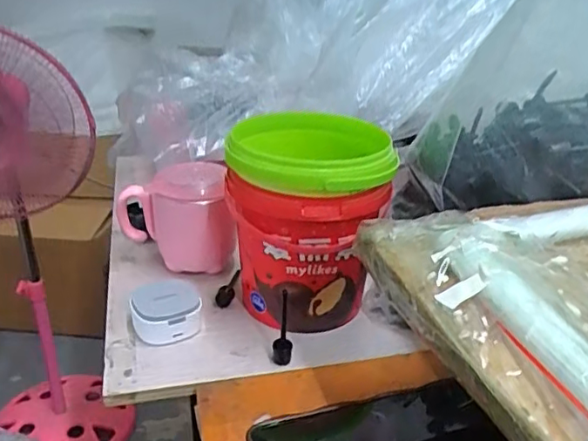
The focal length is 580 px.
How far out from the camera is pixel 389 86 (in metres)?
0.564

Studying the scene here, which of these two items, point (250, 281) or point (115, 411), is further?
point (115, 411)

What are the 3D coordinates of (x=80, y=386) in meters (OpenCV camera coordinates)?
(-0.503, 0.392, 1.380)

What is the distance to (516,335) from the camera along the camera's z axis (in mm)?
251

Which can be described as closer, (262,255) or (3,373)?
(262,255)

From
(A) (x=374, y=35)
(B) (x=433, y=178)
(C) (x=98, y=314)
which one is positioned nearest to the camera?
(B) (x=433, y=178)

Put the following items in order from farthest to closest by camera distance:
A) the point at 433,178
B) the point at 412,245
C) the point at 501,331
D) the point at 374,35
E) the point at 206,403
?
the point at 374,35 > the point at 433,178 > the point at 206,403 > the point at 412,245 > the point at 501,331

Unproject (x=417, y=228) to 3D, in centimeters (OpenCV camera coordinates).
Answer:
(7.5, 0.5, 35.1)

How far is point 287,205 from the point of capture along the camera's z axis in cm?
42.3

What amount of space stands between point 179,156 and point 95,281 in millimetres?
812

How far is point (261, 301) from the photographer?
1.588ft

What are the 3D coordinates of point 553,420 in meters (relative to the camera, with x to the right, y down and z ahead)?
(0.098, 0.075, 0.216)

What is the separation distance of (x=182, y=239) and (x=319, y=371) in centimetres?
19.7

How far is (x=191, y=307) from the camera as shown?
18.23 inches

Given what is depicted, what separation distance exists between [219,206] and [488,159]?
0.231 meters

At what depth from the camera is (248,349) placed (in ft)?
1.505

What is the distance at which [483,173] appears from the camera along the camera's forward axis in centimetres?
41.4

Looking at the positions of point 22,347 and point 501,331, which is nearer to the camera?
point 501,331

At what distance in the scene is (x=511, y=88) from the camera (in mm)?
483

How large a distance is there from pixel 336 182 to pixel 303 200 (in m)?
0.027

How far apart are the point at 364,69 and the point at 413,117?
0.068m

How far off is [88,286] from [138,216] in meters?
0.768

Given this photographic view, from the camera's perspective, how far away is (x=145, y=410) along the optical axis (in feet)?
4.332
